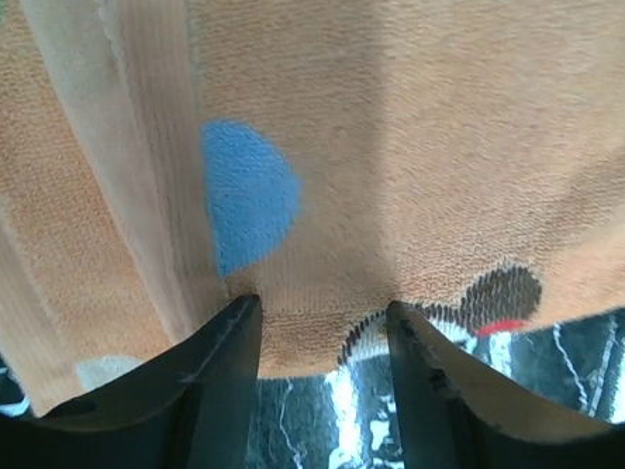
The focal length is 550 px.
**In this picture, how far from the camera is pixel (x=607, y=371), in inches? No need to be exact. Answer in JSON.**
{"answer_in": 8}

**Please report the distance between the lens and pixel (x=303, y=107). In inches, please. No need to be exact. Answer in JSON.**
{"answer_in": 5}

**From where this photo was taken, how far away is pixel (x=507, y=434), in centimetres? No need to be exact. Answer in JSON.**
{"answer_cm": 6}

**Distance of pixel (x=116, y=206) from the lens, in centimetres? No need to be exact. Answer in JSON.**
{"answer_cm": 14}

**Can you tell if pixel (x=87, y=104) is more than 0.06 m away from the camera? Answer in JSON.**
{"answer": true}

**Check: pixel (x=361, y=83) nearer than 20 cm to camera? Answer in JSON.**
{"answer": true}

